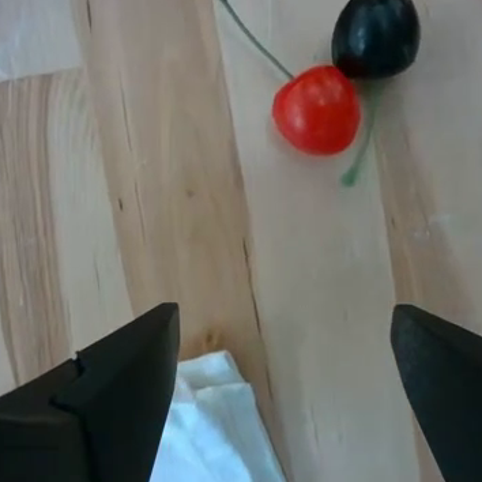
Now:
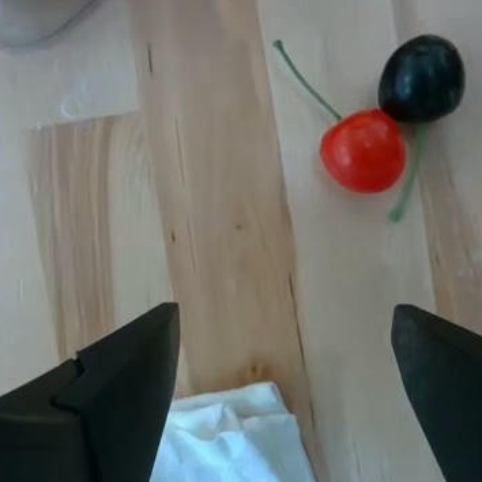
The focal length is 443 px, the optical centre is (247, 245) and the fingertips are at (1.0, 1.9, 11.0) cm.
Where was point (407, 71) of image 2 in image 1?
[361, 23]
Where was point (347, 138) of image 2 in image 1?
[300, 97]
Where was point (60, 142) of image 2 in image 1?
out of view
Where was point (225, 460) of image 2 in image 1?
[179, 432]
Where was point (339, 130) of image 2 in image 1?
[291, 88]
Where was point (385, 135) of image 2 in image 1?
[339, 93]
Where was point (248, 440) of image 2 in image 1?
[201, 410]
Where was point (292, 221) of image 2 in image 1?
[245, 186]
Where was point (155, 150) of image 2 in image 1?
[99, 111]
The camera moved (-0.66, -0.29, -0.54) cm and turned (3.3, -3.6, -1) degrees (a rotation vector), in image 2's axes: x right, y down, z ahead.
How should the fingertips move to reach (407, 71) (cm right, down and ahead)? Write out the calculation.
In image 1: (361, 23)
Lens distortion: small
Corrected for the turn = (361, 23) rotated by (-3.3, 3.6, 1) degrees = (391, 53)
Disparity in y = 53 - 71 = -18 px
Pixels from centre = 53 - 245 = -192 px
Depth = (focal length * move down - pixels from centre * move ahead) / disparity = (443 * (-0.29) - (-192) * (-0.54)) / (-18) = (-128.47 - 103.68) / (-18) = -232.15 / (-18) = 12.9 cm
Right of the camera = (x - centre x) * depth / focal length = (407 - 247) * 12.9 / 443 = 4.7 cm
Down from the camera = (y - centre y) * depth / focal length = (71 - 245) * 12.9 / 443 = -5.1 cm
Offset = (right, down, depth) - fingertips = (4.7, -5.1, 12.9) - (1.0, 1.9, 11.0) = (3.7, -7.0, 1.9) cm
Between the fingers? no
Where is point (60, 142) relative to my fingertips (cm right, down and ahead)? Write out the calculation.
In image 1: out of view, so can't triangulate
Depth by eye ≈ 15.0 cm
Right of the camera = (x - centre x) * depth / focal length = (60 - 247) * 15.0 / 443 = -6.3 cm
Down from the camera = (y - centre y) * depth / focal length = (142 - 245) * 15.0 / 443 = -3.5 cm
Offset = (right, down, depth) - fingertips = (-6.3, -3.5, 15.0) - (1.0, 1.9, 11.0) = (-7.3, -5.4, 4.0) cm
Between the fingers? no
